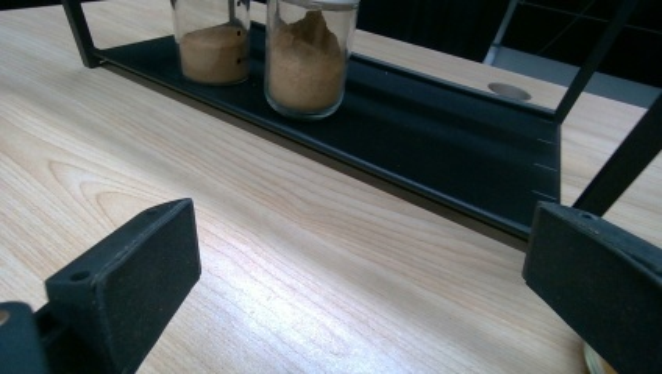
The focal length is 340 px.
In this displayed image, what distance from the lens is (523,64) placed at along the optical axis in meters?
1.494

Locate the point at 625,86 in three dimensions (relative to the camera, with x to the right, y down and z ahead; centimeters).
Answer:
(122.2, -41.8, 139.9)

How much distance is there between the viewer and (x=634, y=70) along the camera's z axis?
1.369 m

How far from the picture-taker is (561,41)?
1.448 metres

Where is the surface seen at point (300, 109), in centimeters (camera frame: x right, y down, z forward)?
(-2.1, -5.3, 23.4)

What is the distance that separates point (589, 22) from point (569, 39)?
0.083 m

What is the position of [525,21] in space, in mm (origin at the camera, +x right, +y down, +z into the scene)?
(834, -712, 1443)

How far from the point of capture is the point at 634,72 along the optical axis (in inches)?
53.95

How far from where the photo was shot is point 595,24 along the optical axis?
1.372 metres

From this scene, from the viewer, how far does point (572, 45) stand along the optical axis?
1.443 meters

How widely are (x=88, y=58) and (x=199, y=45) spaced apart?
0.110 metres

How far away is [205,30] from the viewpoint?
245mm

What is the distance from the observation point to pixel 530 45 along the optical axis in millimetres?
1491

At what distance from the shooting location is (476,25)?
153.9 cm
